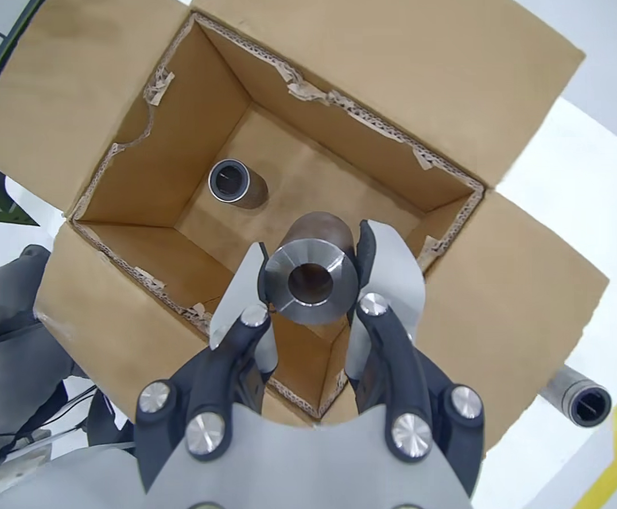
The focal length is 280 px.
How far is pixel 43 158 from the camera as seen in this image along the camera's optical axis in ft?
0.80

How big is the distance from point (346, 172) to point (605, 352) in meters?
0.42

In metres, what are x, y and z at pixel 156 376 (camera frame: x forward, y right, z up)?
(0.248, -0.138, -0.110)

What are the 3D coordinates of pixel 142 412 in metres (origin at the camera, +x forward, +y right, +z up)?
(0.071, -0.044, -0.041)

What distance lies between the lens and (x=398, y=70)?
194 millimetres

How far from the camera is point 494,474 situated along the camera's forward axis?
0.35 meters

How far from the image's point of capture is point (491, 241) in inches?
7.70

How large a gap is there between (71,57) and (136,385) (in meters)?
0.30

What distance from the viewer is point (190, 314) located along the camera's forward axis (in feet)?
0.82

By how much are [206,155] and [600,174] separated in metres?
0.52

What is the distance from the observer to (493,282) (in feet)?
0.65

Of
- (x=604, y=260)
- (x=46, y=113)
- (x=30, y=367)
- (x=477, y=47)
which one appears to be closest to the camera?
(x=477, y=47)

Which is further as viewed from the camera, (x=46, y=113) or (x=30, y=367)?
(x=30, y=367)

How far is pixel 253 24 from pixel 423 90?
0.15 meters

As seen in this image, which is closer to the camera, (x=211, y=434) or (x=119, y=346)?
(x=211, y=434)

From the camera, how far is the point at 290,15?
0.21m

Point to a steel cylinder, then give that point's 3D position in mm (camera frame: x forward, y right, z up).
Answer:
[313, 282], at (110, 1, -11)

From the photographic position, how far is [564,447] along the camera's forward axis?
33.0cm
